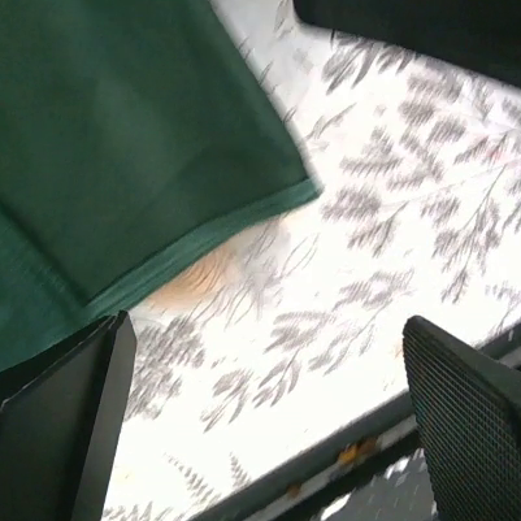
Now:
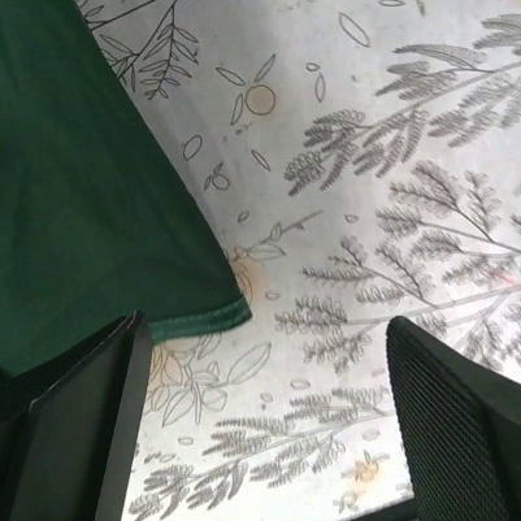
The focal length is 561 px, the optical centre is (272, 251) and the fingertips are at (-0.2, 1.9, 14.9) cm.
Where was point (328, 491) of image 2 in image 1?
[373, 370]
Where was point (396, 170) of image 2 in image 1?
[412, 65]
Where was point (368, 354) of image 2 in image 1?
[399, 236]
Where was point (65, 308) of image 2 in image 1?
[139, 213]
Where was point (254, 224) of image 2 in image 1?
[300, 119]
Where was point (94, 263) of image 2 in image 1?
[167, 164]
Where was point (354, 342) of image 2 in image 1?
[387, 226]
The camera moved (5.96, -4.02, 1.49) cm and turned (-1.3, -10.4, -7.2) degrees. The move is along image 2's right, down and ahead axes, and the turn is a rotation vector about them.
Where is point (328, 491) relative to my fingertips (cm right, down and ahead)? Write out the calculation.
In image 1: (373, 370)
Lens distortion: small
With the camera's turn undone = (373, 370) rotated by (1.3, 10.4, 7.2) degrees = (466, 381)
Disparity in x = 466 - 328 = 138 px
Pixels from centre = 466 - 272 = 194 px
Depth = (focal length × move right - pixels from centre × move ahead) / disparity = (561 × 5.96 - 194 × 1.49) / 138 = (3343.56 - 289.06) / 138 = 3054.5 / 138 = 22.1 cm
Right of the camera = (x - centre x) × depth / focal length = (328 - 272) × 22.1 / 561 = 2.2 cm
Down from the camera = (y - centre y) × depth / focal length = (491 - 251) × 22.1 / 561 = 9.5 cm
Offset = (right, down, depth) - fingertips = (2.2, 9.5, 22.1) - (-0.2, 1.9, 14.9) = (2.4, 7.6, 7.2) cm
Would closing now pinch that exact spot? no
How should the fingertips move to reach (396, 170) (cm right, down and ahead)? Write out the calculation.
In image 1: (412, 65)
Lens distortion: small
With the camera's turn undone = (412, 65) rotated by (1.3, 10.4, 7.2) degrees = (554, 64)
Disparity in x = 554 - 396 = 158 px
Pixels from centre = 554 - 272 = 282 px
Depth = (focal length × move right - pixels from centre × move ahead) / disparity = (561 × 5.96 - 282 × 1.49) / 158 = (3343.56 - 420.18) / 158 = 2923.38 / 158 = 18.5 cm
Right of the camera = (x - centre x) × depth / focal length = (396 - 272) × 18.5 / 561 = 4.1 cm
Down from the camera = (y - centre y) × depth / focal length = (170 - 251) × 18.5 / 561 = -2.7 cm
Offset = (right, down, depth) - fingertips = (4.1, -2.7, 18.5) - (-0.2, 1.9, 14.9) = (4.3, -4.6, 3.6) cm
Would closing now pinch that exact spot? no
